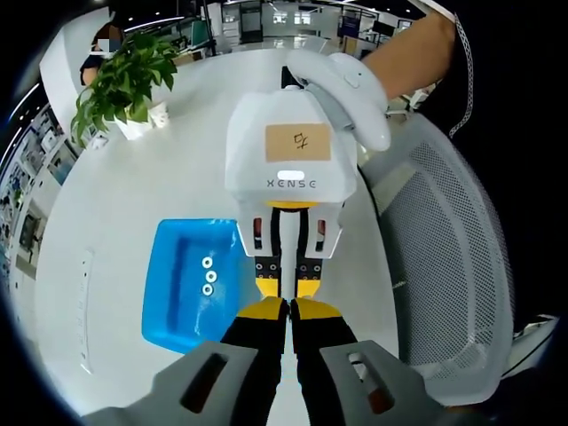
Any idea how far the spot at (309, 304) is from the spot at (294, 273)?
(1) 14.1 centimetres
(2) 2.2 centimetres
(3) 4.1 centimetres
(4) 7.6 centimetres
1
For this image, determine the depth of the spot at (382, 141).
(1) 7.0 centimetres
(2) 13.4 centimetres
1
Work out how much farther the spot at (356, 321) lies from the camera than the spot at (335, 358) does.
(1) 15.6 centimetres
(2) 7.4 centimetres
1
Let me know the depth of the spot at (380, 94).
(1) 11.8 centimetres
(2) 6.1 centimetres
2
depth of the spot at (309, 304)
(1) 29.2 centimetres
(2) 17.2 centimetres
(3) 10.1 centimetres
3
From where this photo was taken, how far away is the spot at (294, 273)?
(1) 24.0 centimetres
(2) 49.3 centimetres
(3) 34.4 centimetres
1
